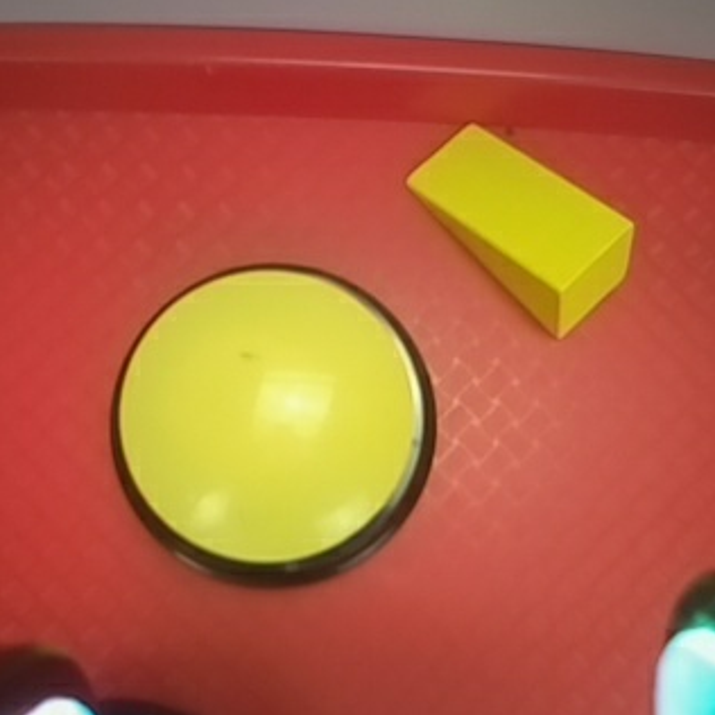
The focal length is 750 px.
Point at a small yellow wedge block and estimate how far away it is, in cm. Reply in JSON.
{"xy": [548, 240], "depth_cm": 20.2}
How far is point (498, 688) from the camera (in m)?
0.211
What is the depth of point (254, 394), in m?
0.176
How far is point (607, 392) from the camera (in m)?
0.221
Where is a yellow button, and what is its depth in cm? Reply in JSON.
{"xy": [277, 406], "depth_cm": 17.6}
